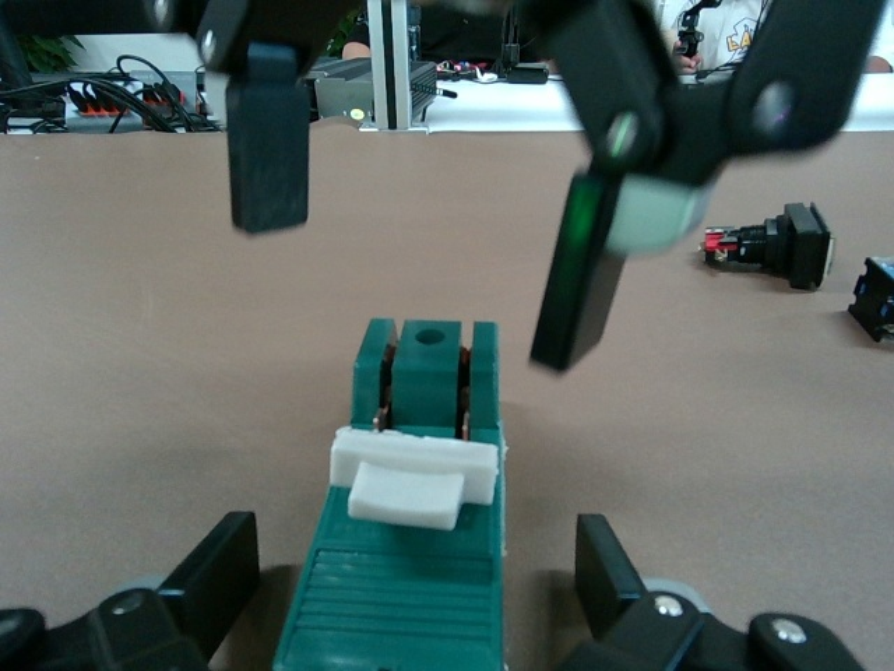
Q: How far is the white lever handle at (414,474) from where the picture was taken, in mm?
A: 121 millimetres.
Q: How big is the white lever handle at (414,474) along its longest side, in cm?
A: 3.7 centimetres.
